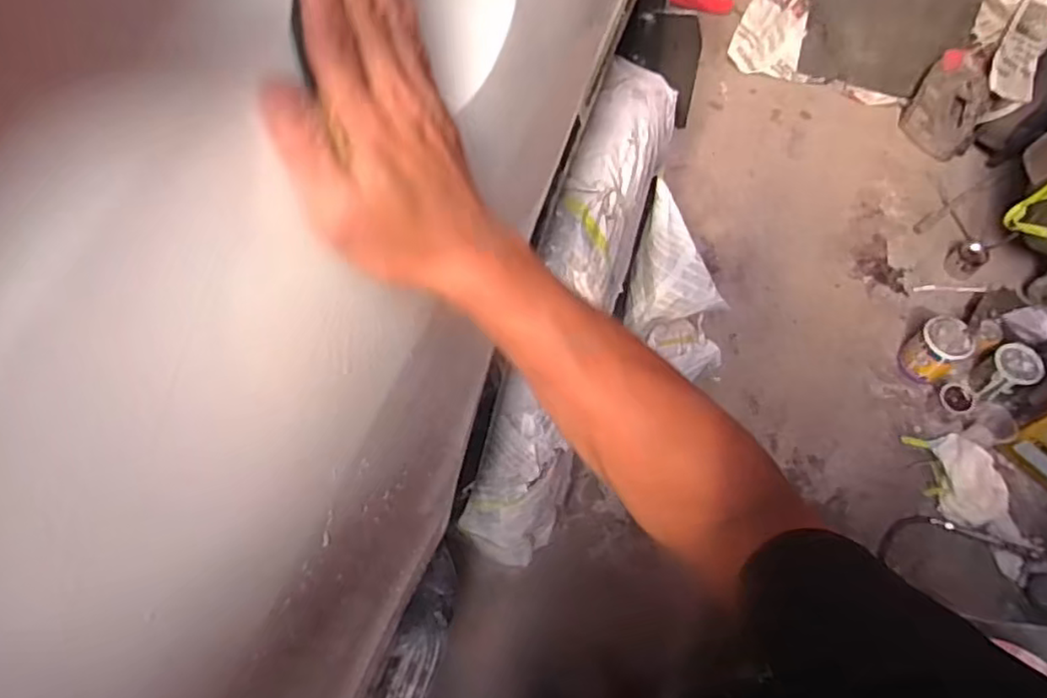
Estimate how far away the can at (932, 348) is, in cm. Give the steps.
Edges: (905, 374), (967, 324)
Actual size ≈ 19.0 cm
Size in pixels = sqrt((967 - 905)^2 + (374 - 324)^2) = 80 px
Focal length ≈ 670 px
Depth = focal length * actual size / size in pixels = 670 * 19.0 / 80 = 159.1 cm
